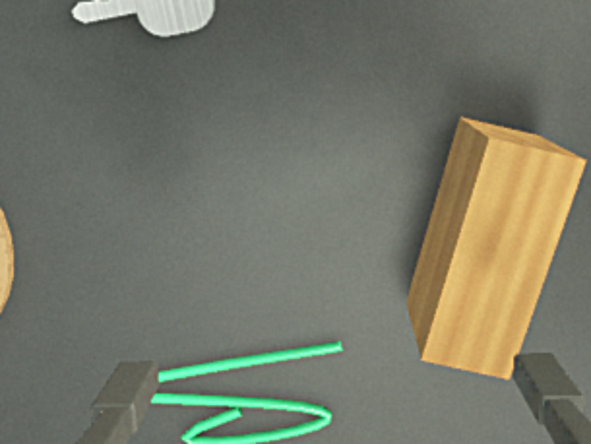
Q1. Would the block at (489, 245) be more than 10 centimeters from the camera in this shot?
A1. Yep

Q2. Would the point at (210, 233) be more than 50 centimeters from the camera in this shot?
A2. Nope

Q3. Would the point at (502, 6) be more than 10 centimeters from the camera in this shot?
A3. Yep

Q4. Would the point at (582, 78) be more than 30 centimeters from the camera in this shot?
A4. Nope

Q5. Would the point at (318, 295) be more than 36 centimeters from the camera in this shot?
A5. Nope

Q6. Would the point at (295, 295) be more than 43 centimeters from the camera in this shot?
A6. Nope

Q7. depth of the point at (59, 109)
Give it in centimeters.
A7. 21.0 centimeters

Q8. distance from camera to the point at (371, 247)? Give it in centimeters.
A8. 22.0 centimeters

